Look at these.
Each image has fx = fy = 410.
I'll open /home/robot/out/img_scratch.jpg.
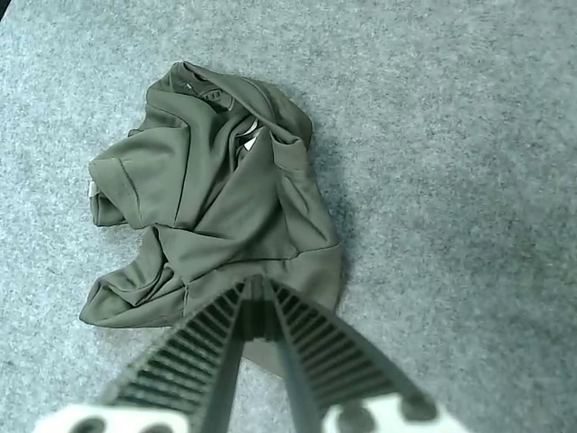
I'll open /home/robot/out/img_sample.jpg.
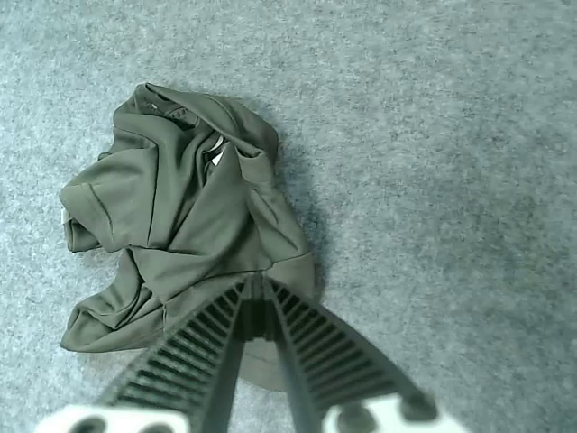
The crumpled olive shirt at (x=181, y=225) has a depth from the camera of 29 centimetres.
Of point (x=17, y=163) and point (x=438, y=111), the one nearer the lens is point (x=438, y=111).
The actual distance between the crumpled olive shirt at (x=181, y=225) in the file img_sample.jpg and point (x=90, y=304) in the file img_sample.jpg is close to 10 centimetres.
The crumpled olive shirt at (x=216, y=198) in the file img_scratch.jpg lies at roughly 29 centimetres from the camera.
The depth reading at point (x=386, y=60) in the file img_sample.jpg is 32 centimetres.
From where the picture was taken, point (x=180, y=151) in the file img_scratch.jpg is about 30 centimetres away.
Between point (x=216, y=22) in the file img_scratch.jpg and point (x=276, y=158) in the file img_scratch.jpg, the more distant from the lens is point (x=216, y=22) in the file img_scratch.jpg.
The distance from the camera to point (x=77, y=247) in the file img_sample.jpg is 32 centimetres.
